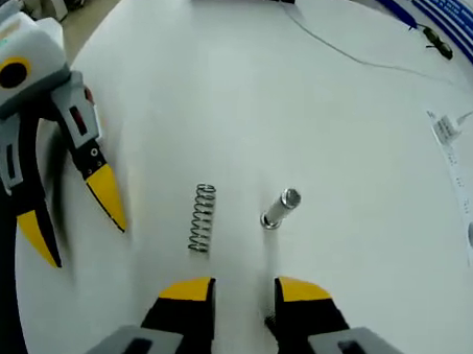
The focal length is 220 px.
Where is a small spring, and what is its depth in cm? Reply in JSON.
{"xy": [206, 193], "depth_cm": 17.3}
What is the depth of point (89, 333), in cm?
11.4
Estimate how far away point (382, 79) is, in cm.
28.2
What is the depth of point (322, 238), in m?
0.173
